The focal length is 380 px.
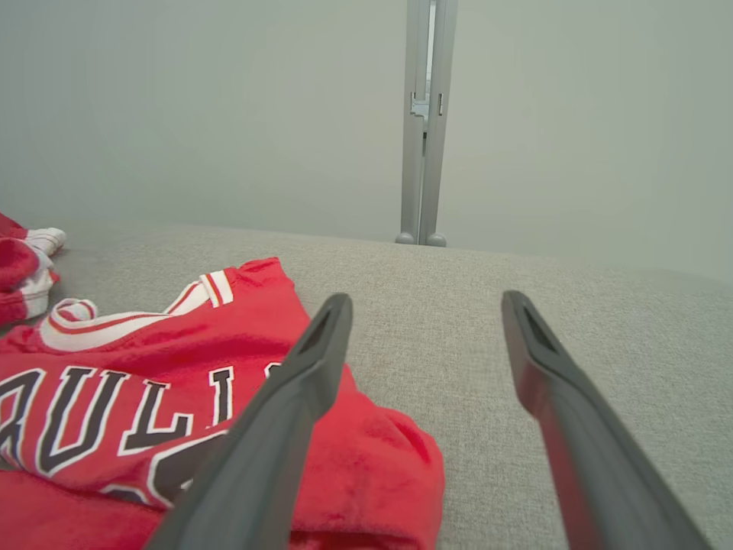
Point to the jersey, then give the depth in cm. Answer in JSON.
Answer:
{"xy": [116, 381], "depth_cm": 19.8}

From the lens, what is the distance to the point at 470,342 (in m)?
0.282

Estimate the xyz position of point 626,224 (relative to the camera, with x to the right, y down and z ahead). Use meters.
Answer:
(0.501, -0.097, 0.668)

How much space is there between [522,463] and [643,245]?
0.686 metres

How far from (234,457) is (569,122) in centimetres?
71.6

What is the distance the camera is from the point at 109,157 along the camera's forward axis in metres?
0.808

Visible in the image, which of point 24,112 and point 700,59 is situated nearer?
point 700,59

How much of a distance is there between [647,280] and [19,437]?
19.77 inches

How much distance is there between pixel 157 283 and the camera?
35.7 centimetres

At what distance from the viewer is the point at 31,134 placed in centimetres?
81.5

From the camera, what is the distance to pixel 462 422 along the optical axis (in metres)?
0.222

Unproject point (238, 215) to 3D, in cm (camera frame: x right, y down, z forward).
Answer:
(-26.3, -12.5, 81.9)

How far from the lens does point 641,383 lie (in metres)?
0.243

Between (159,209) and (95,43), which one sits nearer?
(95,43)

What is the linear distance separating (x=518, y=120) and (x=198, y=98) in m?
0.573

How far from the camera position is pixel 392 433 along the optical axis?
0.162 meters

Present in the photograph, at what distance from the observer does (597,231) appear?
2.252 ft

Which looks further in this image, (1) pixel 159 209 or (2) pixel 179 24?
(1) pixel 159 209
